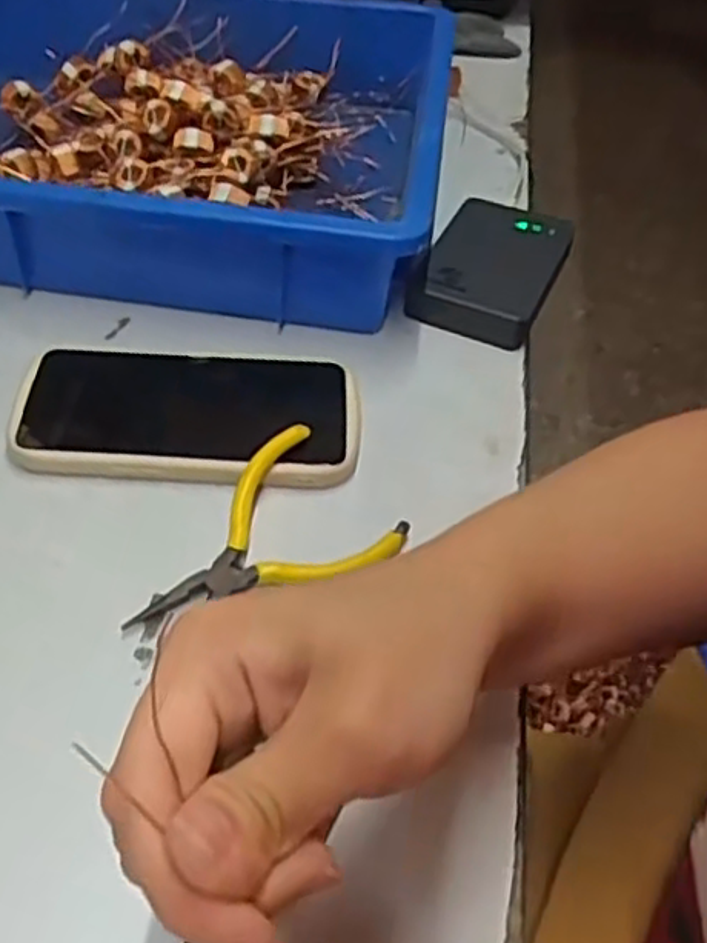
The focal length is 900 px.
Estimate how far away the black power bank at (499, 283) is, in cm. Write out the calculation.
Edge pixels: (517, 208), (455, 334)
Actual size ≈ 8.1 cm
Size in pixels = sqrt((517 - 455)^2 + (334 - 208)^2) = 140 px
Distance from the camera = focal length * actual size / size in pixels = 900 * 8.1 / 140 = 52.1 cm
